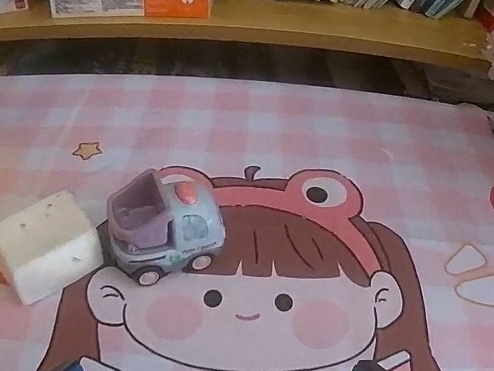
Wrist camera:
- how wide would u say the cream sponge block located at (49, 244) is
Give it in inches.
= 2.1
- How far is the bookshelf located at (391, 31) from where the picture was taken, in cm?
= 40.0
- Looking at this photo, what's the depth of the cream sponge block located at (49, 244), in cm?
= 24.9
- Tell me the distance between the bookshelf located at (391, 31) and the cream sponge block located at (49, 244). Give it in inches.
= 13.5
